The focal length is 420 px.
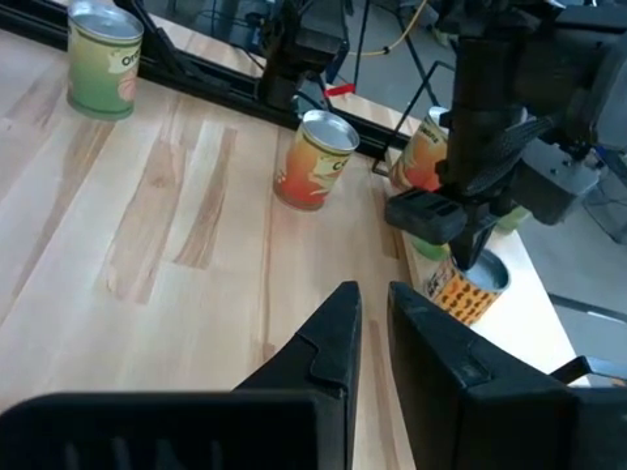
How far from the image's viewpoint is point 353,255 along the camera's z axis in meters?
0.49

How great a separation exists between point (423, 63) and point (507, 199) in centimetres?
363.4

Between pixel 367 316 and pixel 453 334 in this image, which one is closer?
pixel 453 334

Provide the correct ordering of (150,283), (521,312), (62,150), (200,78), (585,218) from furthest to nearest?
(585,218) > (200,78) > (521,312) > (62,150) > (150,283)

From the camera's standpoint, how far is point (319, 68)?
0.57 meters

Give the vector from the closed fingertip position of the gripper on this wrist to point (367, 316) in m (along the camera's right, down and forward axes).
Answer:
(0.039, 0.067, 0.332)

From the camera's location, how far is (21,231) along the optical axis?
1.185ft

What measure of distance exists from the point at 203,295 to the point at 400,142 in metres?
0.43

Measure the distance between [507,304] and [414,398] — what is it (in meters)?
0.44

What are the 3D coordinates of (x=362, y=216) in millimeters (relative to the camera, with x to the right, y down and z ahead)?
(64, -25, 549)

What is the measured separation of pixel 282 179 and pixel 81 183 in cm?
20.4

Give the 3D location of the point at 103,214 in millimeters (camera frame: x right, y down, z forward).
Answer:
(-192, -19, 402)

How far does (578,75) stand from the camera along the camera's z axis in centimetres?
23.3

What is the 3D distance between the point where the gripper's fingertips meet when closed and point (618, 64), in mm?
210

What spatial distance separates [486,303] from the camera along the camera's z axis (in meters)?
0.39

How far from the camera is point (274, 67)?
22.40 inches

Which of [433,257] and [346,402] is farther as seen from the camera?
[433,257]

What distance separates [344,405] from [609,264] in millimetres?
3117

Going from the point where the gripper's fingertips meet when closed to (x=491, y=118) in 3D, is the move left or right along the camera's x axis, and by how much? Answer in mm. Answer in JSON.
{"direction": "right", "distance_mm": 110}

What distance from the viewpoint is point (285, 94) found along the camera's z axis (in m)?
0.59

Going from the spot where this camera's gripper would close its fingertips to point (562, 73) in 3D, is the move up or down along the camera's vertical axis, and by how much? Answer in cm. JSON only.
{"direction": "up", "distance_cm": 11.3}

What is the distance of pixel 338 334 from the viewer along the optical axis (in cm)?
7.5

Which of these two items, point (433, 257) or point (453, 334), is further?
point (433, 257)

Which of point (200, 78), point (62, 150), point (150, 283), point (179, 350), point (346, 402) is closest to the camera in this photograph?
point (346, 402)

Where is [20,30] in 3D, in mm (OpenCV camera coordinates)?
(-350, -245, 527)

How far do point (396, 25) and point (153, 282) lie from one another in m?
4.11

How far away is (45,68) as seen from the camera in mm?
507
